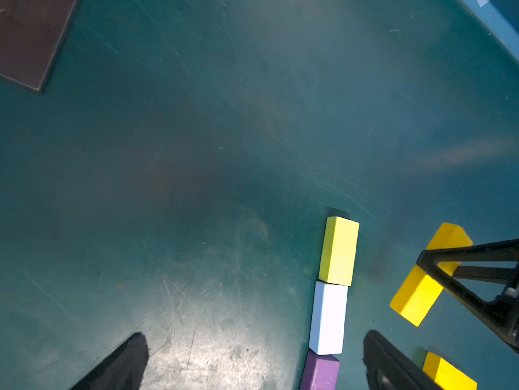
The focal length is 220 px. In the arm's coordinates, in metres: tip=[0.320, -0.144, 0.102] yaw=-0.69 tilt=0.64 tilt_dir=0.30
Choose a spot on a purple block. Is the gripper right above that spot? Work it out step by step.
Purple block: pixel (320, 375)
Where the gripper would land: (213, 279)
Offset right in the picture ≈ 0.093 m
Offset up in the picture ≈ -0.085 m
Picture right, in the arm's axes = (cos(yaw), sin(yaw)) = (cos(-0.69), sin(-0.69)) = (0.771, -0.637)
Picture up, in the arm's axes = (-sin(yaw), cos(yaw)) = (0.637, 0.771)
Move = offset right × picture right + offset up × picture up = 0.093 × (0.771, -0.637) + (-0.085) × (0.637, 0.771) = (0.018, -0.125) m
New position = tip + move = (0.320, -0.144) + (0.018, -0.125) = (0.338, -0.269) m
Distance to move = √(0.018² + (-0.125)²) = 0.126 m
Lined up (within 0.02 m)? 0.126 ≥ 0.02, so no
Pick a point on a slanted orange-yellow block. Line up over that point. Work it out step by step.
Slanted orange-yellow block: pixel (419, 291)
Where the gripper would land: (213, 279)
Offset right in the picture ≈ 0.164 m
Offset up in the picture ≈ -0.011 m
Picture right, in the arm's axes = (cos(yaw), sin(yaw)) = (cos(-0.69), sin(-0.69)) = (0.771, -0.637)
Picture up, in the arm's axes = (-sin(yaw), cos(yaw)) = (0.637, 0.771)
Move = offset right × picture right + offset up × picture up = 0.164 × (0.771, -0.637) + (-0.011) × (0.637, 0.771) = (0.119, -0.113) m
New position = tip + move = (0.320, -0.144) + (0.119, -0.113) = (0.439, -0.257) m
Distance to move = √(0.119² + (-0.113)²) = 0.164 m
Lined up before moving (within 0.02 m)? 0.164 ≥ 0.02, so no
